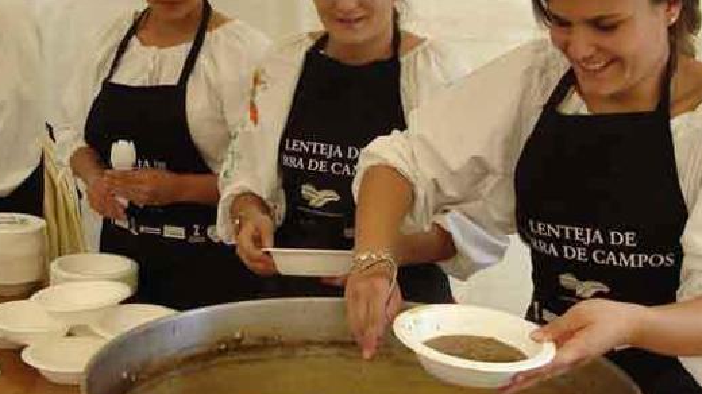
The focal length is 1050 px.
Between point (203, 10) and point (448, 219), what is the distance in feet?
3.29

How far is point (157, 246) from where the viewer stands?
259 centimetres

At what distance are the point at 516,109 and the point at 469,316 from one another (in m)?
0.53

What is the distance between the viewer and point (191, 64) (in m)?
2.56

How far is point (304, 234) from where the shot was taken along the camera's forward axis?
2.29 meters

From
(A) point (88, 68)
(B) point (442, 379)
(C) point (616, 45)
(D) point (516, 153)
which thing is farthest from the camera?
(A) point (88, 68)

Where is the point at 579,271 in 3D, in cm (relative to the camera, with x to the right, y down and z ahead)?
(35, 12, 165)

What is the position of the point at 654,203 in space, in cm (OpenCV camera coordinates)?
(44, 1, 156)

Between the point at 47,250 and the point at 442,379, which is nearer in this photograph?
the point at 442,379

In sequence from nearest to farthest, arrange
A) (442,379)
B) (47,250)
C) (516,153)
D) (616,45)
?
(442,379)
(616,45)
(516,153)
(47,250)

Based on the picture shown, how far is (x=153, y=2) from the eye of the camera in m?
2.57

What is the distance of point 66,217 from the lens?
9.41 feet

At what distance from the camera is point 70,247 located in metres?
2.82

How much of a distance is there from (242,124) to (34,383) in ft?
2.97

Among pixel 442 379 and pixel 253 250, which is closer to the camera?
pixel 442 379

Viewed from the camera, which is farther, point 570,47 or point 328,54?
point 328,54

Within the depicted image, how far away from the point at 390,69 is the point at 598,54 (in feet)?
2.63

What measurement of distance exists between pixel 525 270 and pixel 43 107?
148 centimetres

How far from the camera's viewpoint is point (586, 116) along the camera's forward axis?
1.63 m

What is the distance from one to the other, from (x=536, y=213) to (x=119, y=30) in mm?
1466

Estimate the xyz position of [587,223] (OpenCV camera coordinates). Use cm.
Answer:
(36, 4, 161)

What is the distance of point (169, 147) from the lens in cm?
257

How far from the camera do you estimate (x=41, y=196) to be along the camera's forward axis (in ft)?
10.0
